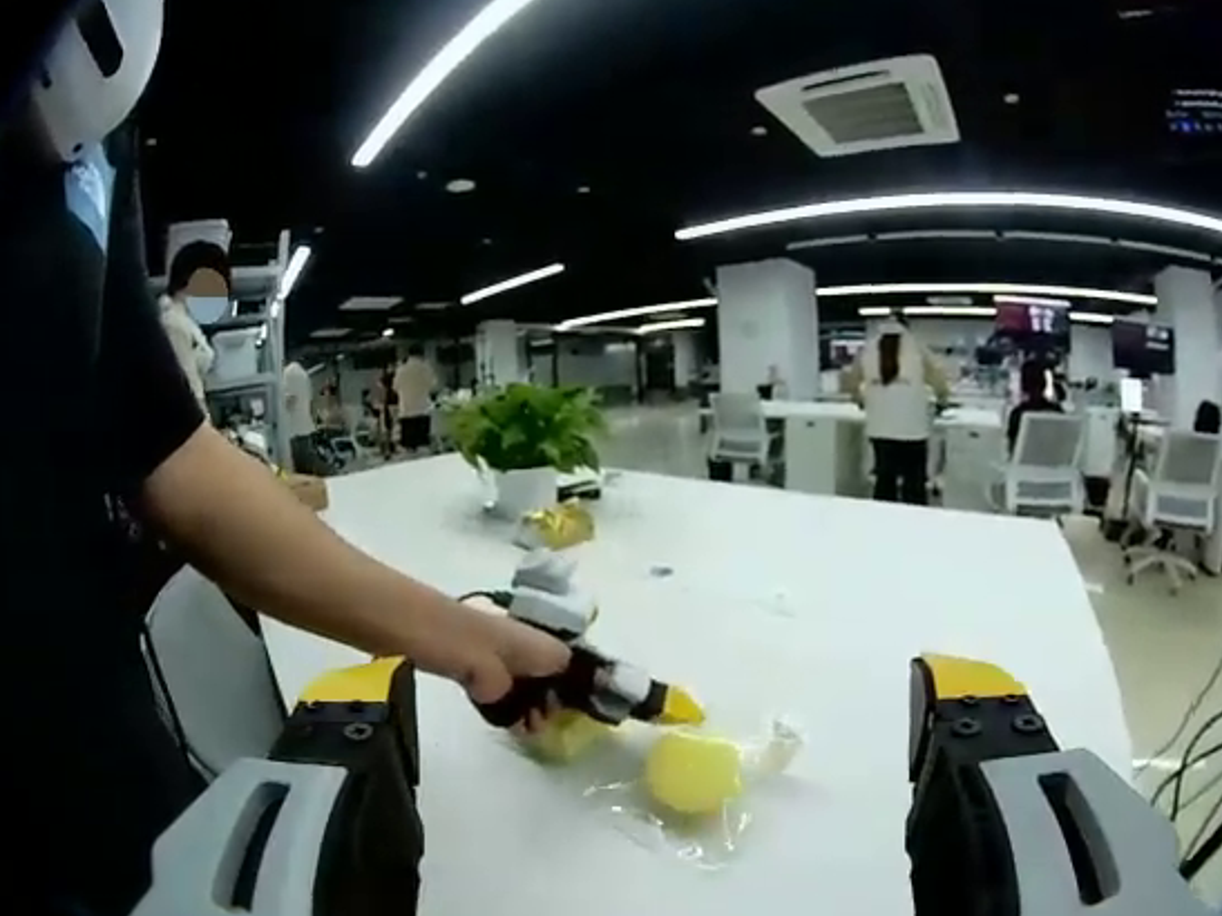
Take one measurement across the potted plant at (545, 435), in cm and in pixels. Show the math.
Actual size ≈ 31.5 cm
Edge pixels: (478, 466), (600, 411)
Size in the image = √((600 − 478)² + (466 − 411)²) = 134 px
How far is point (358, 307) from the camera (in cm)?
468.8
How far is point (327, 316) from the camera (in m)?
4.685
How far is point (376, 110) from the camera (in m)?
1.752
